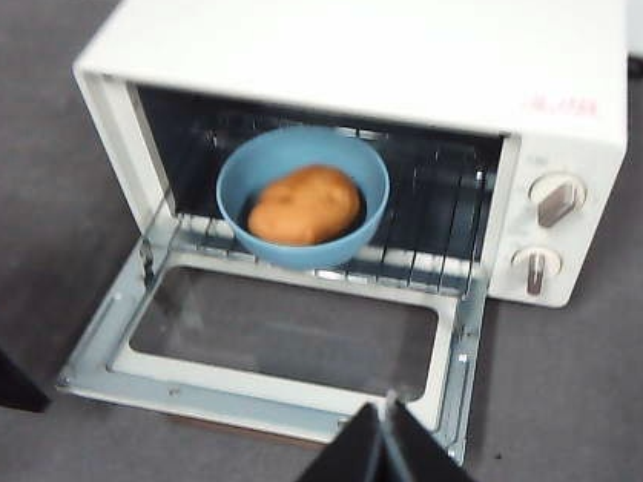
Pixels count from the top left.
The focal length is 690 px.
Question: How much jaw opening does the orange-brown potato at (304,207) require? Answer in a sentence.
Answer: Side to side, the width of the orange-brown potato at (304,207) is about 8.4 cm.

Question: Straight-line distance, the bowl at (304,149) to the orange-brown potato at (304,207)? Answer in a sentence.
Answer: As the crow flies, the bowl at (304,149) to the orange-brown potato at (304,207) is 6.7 cm.

